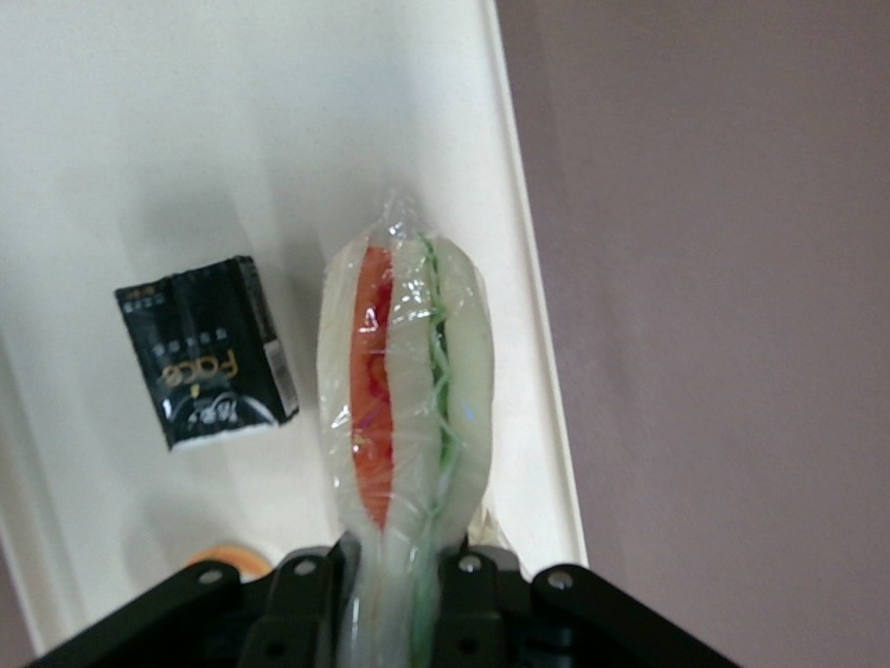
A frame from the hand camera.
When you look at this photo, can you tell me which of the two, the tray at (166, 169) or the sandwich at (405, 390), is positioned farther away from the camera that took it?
the tray

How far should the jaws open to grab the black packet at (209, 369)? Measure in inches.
2.2 in

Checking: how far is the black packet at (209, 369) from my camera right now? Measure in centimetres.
21.7 cm

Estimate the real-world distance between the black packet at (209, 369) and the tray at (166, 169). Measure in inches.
3.7 in

